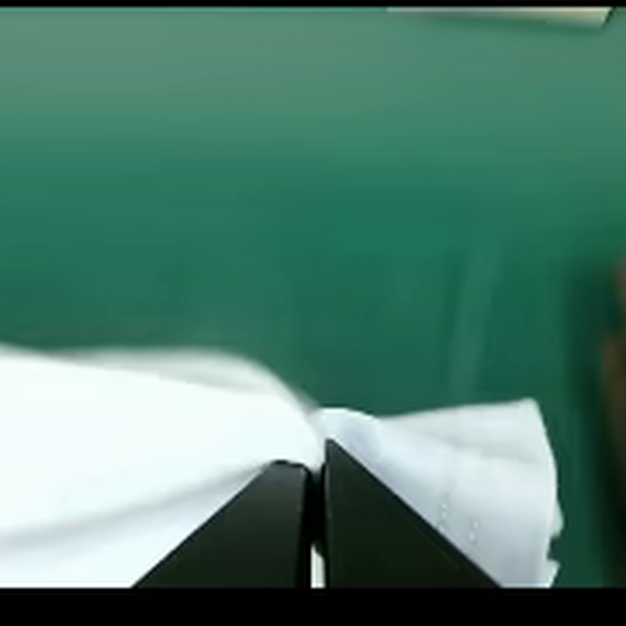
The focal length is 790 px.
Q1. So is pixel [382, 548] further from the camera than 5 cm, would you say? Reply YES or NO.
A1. YES.

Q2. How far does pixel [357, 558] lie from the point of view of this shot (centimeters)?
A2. It's about 11.3 cm away.

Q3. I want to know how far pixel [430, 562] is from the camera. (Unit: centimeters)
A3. I'd estimate 10.9 cm.

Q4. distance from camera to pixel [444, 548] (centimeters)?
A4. Looks like 11.4 cm.

